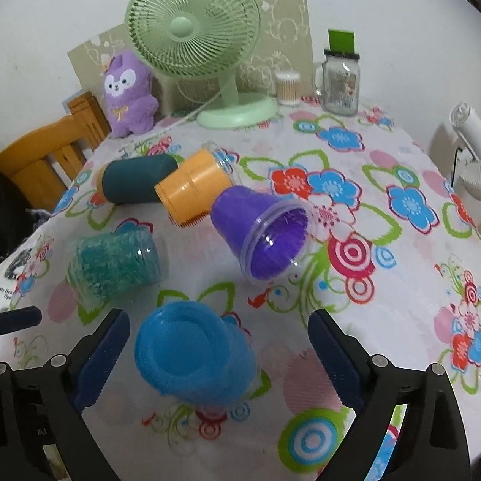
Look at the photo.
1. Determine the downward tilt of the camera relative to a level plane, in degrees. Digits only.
52
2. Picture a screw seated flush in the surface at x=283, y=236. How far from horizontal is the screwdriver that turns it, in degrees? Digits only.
41
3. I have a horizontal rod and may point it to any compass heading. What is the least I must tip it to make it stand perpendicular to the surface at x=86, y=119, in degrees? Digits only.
1
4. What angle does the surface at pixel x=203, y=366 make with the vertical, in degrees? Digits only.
87
